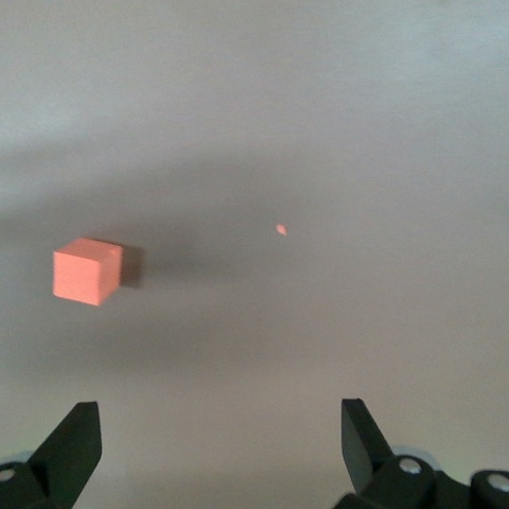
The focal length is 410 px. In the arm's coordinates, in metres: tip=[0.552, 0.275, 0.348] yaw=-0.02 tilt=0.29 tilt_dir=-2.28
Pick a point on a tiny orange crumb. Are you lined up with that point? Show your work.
Tiny orange crumb: at (281, 229)
Spot straight below the gripper: (292, 208)
Error right in the picture ~ -0.012 m
Error up in the picture ~ -0.027 m
Picture right, in the arm's axes = (cos(yaw), sin(yaw)) = (cos(-0.02), sin(-0.02)) = (1.000, -0.020)
Picture up, in the arm's axes = (-sin(yaw), cos(yaw)) = (0.020, 1.000)
Move = error right * picture right + error up * picture up = -0.012 * (1.000, -0.020) + (-0.027) * (0.020, 1.000) = (-0.013, -0.027) m
Goal = tip + move = (0.552, 0.275) + (-0.013, -0.027) = (0.539, 0.248) m
Length of the move = sqrt((-0.013)**2 + (-0.027)**2) = 0.030 m
Lined up (within 0.02 m)? 0.030 >= 0.02, so no
